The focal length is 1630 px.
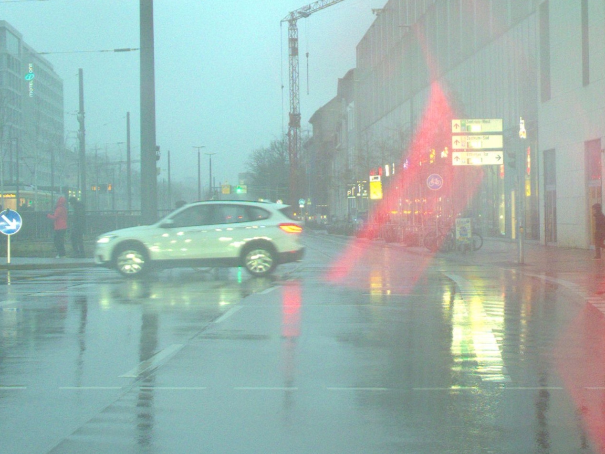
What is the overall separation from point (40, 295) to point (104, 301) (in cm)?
153

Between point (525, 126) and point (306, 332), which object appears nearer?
point (306, 332)

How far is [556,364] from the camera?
56166 millimetres

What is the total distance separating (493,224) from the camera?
56712 millimetres

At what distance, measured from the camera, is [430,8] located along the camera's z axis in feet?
185

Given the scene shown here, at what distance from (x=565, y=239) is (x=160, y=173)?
17.0 metres

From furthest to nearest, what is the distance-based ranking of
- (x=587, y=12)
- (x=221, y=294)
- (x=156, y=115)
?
(x=587, y=12), (x=156, y=115), (x=221, y=294)

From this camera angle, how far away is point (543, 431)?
56099 mm

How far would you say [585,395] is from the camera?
5603cm

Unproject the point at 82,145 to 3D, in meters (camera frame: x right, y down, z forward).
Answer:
(-5.29, -1.95, 39.54)

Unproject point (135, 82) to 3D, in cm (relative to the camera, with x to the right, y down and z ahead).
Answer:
(-404, -347, 3970)

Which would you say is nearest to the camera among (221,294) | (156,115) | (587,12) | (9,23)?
(221,294)

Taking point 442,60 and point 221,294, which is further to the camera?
point 442,60

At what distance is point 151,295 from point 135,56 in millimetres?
8040

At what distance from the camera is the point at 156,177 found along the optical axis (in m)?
45.8

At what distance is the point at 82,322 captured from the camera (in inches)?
1563

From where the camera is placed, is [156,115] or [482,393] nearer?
[156,115]

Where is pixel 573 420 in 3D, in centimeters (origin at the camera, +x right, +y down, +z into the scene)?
(932, 662, 5602)

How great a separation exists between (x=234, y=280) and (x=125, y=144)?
7.14 m

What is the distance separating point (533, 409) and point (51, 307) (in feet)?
72.4

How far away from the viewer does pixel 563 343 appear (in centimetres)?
5627

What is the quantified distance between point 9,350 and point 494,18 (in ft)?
78.4

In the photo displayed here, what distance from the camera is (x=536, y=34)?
5607cm
